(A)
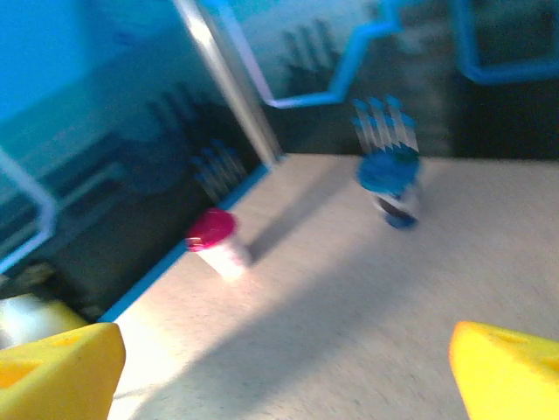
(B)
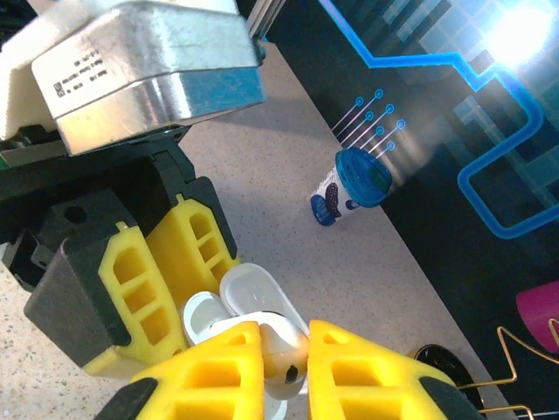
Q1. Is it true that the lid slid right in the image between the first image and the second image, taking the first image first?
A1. yes

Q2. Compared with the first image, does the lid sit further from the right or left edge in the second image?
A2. left

